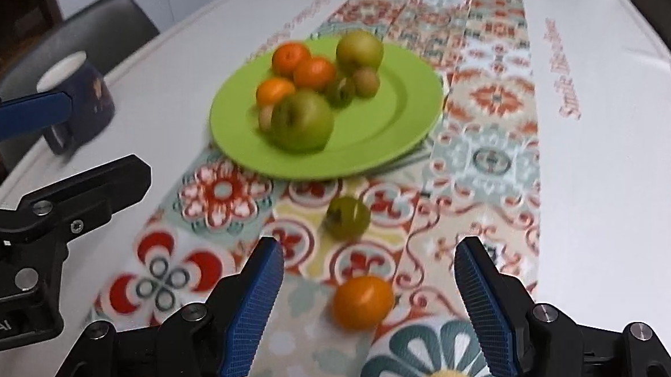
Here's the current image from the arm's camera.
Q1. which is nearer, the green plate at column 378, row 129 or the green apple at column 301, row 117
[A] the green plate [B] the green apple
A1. B

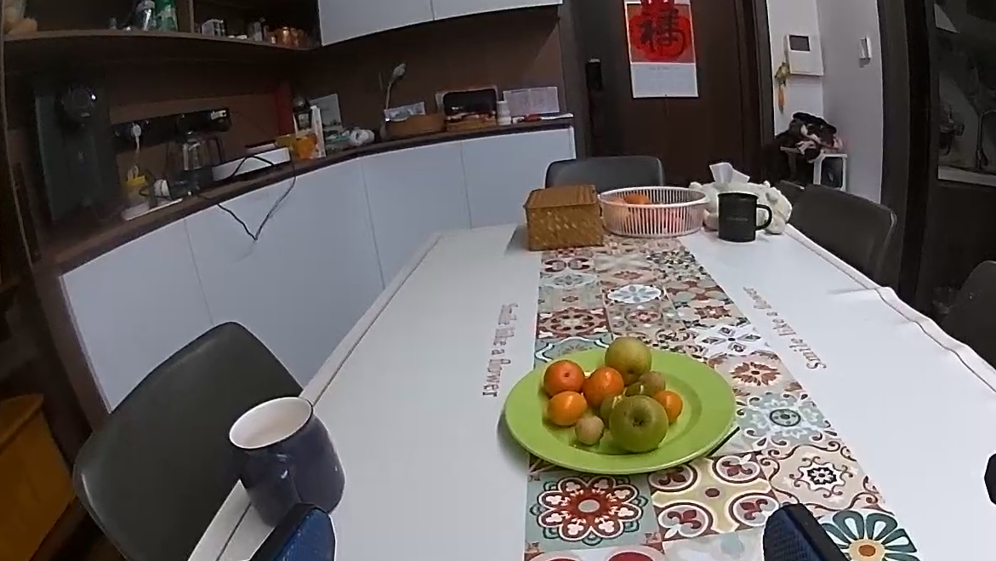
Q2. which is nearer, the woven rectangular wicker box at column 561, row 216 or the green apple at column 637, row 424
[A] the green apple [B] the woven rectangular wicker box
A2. A

